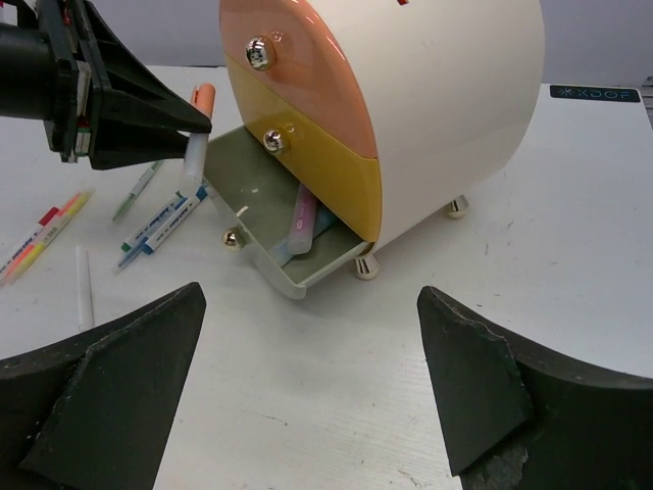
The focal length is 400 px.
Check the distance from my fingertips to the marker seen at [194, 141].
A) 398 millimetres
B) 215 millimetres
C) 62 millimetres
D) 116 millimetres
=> B
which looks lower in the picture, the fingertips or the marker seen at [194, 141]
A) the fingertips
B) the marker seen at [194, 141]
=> A
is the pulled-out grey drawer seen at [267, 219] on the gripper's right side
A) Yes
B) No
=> B
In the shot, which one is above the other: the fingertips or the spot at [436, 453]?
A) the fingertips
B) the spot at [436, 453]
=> A
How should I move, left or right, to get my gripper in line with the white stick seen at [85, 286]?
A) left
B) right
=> A
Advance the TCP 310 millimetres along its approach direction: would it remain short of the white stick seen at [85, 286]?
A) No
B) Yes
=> A
